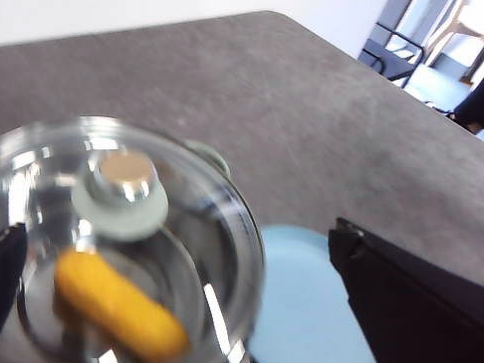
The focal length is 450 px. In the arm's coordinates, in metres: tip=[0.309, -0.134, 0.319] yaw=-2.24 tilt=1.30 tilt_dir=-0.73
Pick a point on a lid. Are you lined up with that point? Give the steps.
Lid: at (99, 233)
Spot straight below the gripper: below the picture
Error right in the picture ≈ -0.028 m
Error up in the picture ≈ 0.135 m
Picture right, in the arm's axes = (cos(yaw), sin(yaw)) = (cos(-2.24), sin(-2.24)) = (-0.620, -0.784)
Picture up, in the arm's axes = (-sin(yaw), cos(yaw)) = (0.784, -0.620)
Move = error right × picture right + error up × picture up = -0.028 × (-0.620, -0.784) + 0.135 × (0.784, -0.620) = (0.123, -0.062) m
New position = tip + move = (0.309, -0.134) + (0.123, -0.062) = (0.432, -0.196) m
Distance to move = √(0.123² + (-0.062)²) = 0.138 m
Lined up (within 0.02 m)? 0.138 ≥ 0.02, so no
